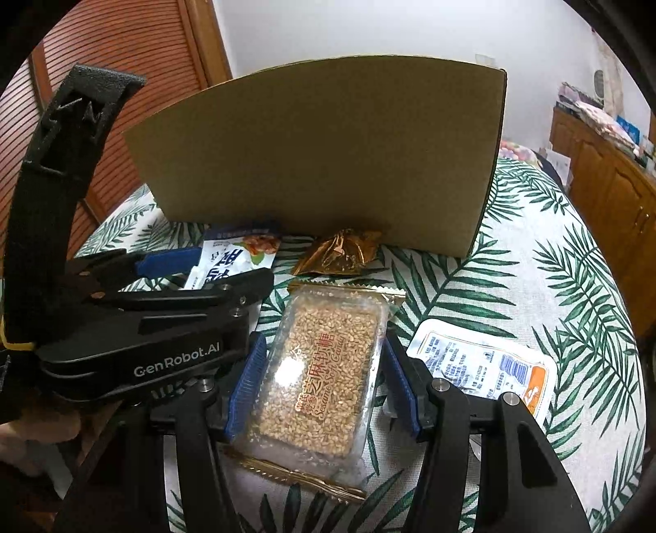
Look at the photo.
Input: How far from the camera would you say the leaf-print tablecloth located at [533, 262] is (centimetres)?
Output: 13.8
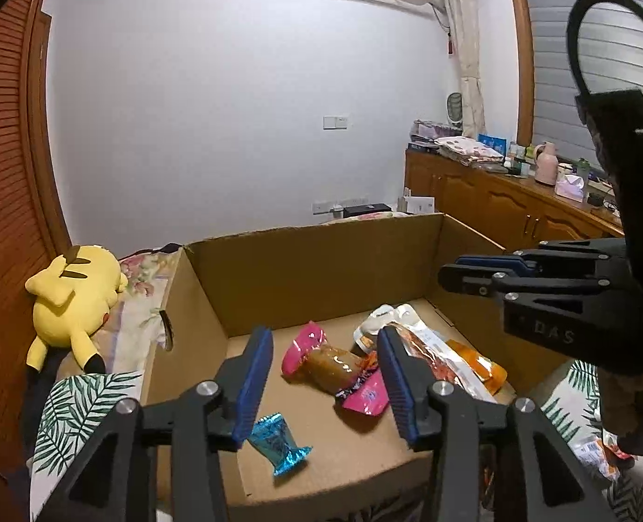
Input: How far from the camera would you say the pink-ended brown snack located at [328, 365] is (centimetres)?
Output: 25.1
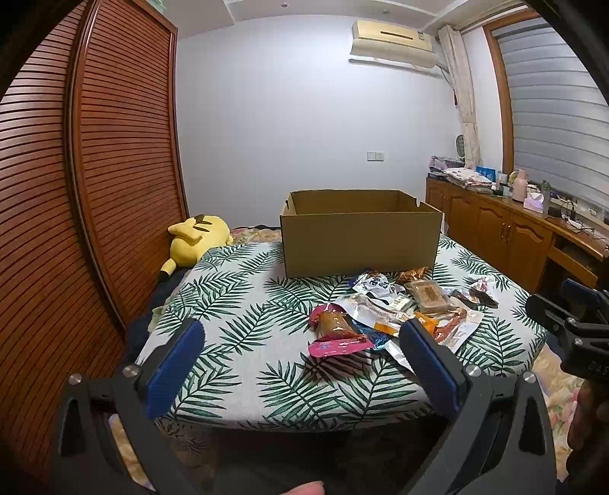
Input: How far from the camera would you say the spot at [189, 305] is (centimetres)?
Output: 36.5
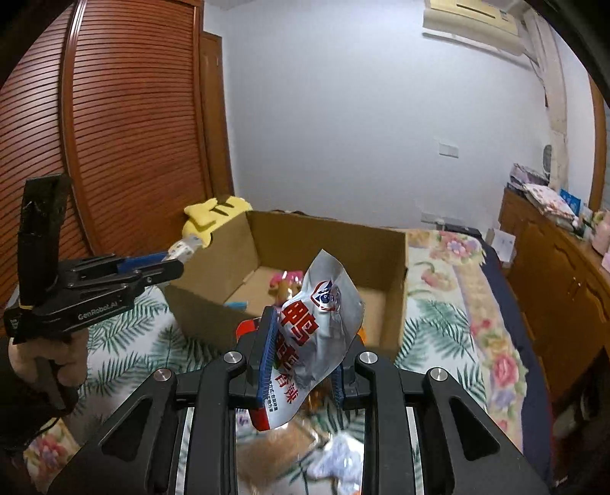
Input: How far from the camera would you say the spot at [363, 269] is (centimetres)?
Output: 40.6
